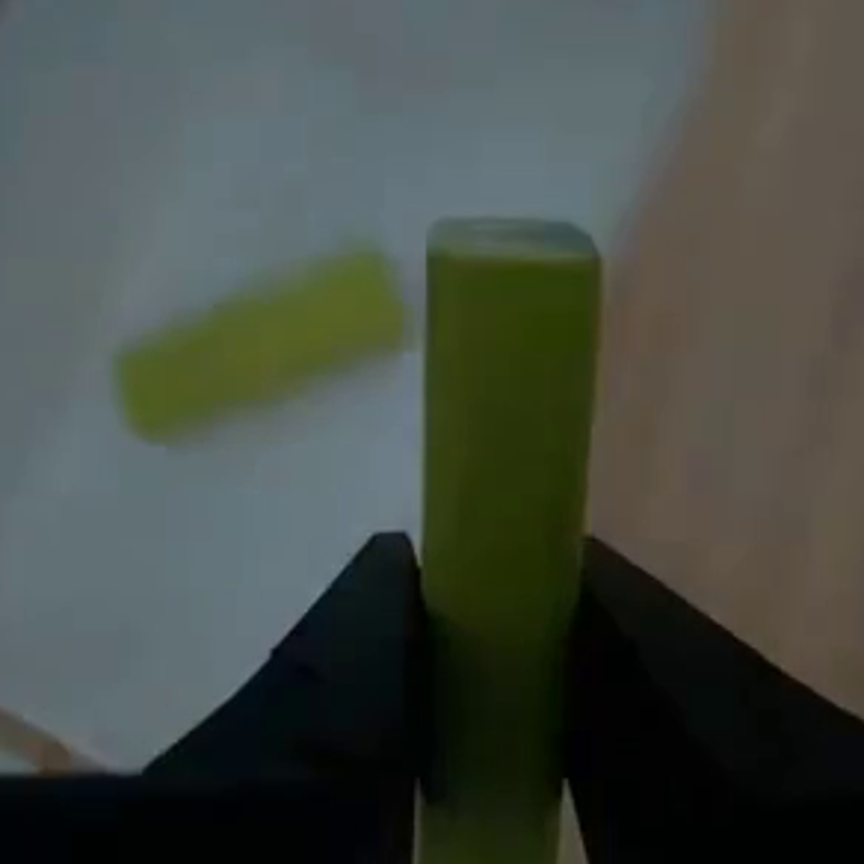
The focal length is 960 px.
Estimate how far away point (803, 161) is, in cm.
24.6
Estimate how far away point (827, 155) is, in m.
0.24
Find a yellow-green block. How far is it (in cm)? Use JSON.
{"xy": [510, 442], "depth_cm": 8.1}
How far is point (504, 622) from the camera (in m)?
0.08
